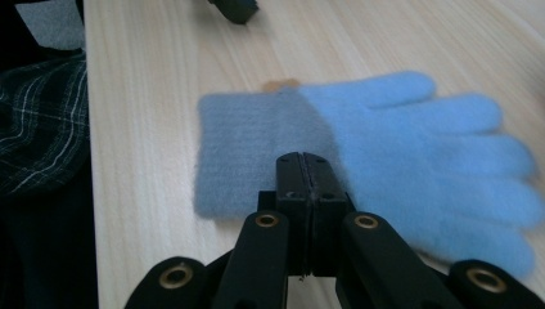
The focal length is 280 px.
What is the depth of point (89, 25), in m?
0.183
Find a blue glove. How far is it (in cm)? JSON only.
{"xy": [432, 171], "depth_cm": 11.0}
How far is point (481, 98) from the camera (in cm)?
12.1
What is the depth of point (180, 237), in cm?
11.8
